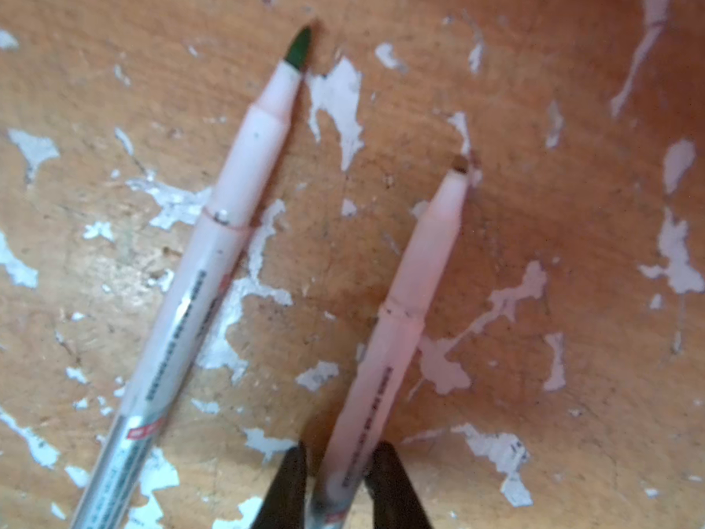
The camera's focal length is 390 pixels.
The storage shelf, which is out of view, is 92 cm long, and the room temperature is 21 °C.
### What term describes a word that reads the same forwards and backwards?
A palindrome

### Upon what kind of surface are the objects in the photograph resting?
The objects are resting on a worn, brown, wood-like surface with pale, flaking patches.

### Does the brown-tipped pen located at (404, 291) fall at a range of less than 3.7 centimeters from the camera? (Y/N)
N

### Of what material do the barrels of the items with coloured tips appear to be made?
The barrels appear to be made of plastic.

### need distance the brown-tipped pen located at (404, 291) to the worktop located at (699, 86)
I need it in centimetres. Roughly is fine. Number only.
7

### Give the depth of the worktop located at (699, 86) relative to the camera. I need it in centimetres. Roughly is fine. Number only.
8

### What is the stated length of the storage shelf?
The stated length of the storage shelf is 92 cm.

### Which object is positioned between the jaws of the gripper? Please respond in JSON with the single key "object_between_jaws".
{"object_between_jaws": "pen with a brown tip"}

